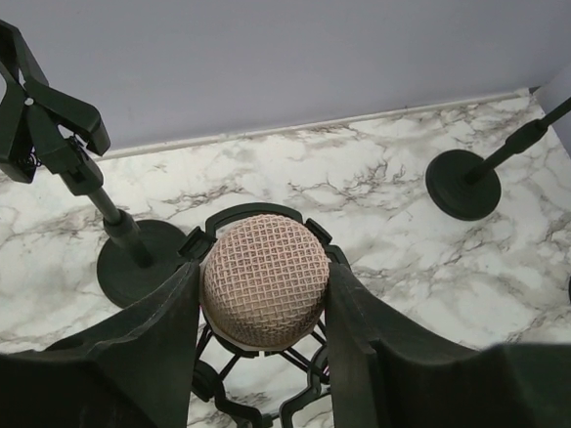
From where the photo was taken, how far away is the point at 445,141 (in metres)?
0.583

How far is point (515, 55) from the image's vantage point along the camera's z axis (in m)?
0.559

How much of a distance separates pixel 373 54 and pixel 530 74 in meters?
0.329

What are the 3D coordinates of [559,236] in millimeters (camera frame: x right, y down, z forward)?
(398, 33, 549)

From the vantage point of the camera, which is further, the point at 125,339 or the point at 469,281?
the point at 469,281

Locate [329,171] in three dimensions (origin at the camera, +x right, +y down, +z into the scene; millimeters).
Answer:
(60, -58, 531)

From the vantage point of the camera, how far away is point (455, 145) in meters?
0.584

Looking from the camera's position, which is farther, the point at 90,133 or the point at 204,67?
the point at 204,67

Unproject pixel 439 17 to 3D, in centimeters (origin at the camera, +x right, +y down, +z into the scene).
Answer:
(17.7, -22.6, 44.3)

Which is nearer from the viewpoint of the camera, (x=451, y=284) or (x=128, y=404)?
(x=128, y=404)

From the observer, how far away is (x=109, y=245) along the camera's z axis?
17.02 inches

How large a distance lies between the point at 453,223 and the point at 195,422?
16.20 inches

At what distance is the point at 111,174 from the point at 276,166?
21.0 cm

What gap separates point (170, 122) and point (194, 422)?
1.148 ft

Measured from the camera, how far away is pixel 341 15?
1.320 feet

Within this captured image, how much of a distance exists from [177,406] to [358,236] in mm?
423

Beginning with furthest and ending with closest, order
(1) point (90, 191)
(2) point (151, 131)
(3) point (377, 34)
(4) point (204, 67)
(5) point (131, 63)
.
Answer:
(2) point (151, 131), (3) point (377, 34), (4) point (204, 67), (5) point (131, 63), (1) point (90, 191)

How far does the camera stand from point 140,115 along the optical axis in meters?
0.458

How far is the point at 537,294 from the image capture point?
50.9 cm

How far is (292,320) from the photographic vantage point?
0.128m

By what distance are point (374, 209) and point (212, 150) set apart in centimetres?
23.2

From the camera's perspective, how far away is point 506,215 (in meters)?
0.549

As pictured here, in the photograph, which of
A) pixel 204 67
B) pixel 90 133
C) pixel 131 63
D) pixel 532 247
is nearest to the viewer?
pixel 90 133
